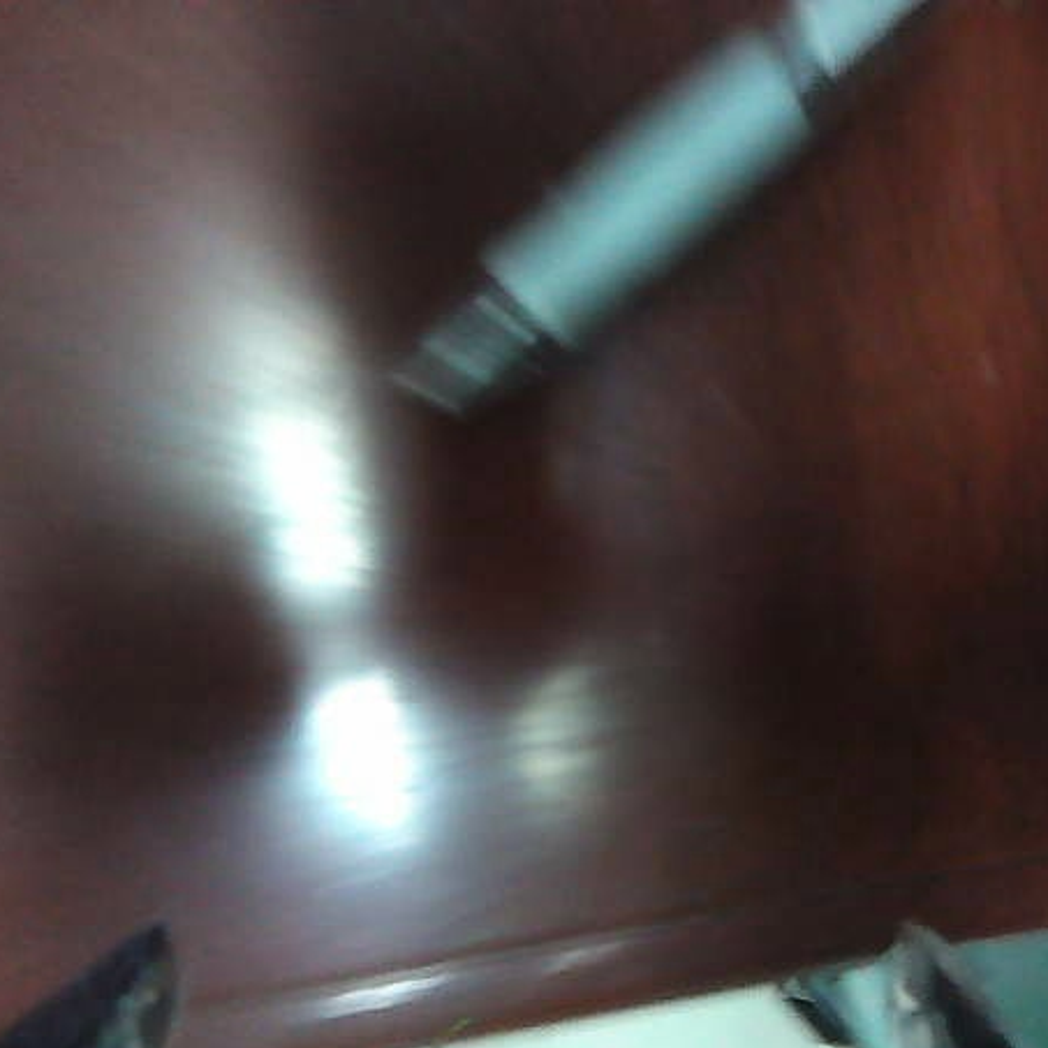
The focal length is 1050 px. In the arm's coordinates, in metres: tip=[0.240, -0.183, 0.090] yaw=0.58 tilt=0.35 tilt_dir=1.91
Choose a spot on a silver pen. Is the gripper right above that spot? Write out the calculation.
Silver pen: pixel (741, 116)
Spot straight below the gripper: (535, 777)
Error right in the image ≈ 0.023 m
Error up in the image ≈ 0.085 m
Image right, in the arm's axes = (cos(yaw), sin(yaw)) = (cos(0.58), sin(0.58)) = (0.836, 0.548)
Image up, in the arm's axes = (-sin(yaw), cos(yaw)) = (-0.548, 0.836)
Move = error right · image right + error up · image up = 0.023 · (0.836, 0.548) + 0.085 · (-0.548, 0.836) = (-0.027, 0.084) m
Goal = tip + move = (0.240, -0.183) + (-0.027, 0.084) = (0.213, -0.099) m
Length of the move = √((-0.027)² + 0.084²) = 0.088 m
Lined up (within 0.02 m)? 0.088 ≥ 0.02, so no
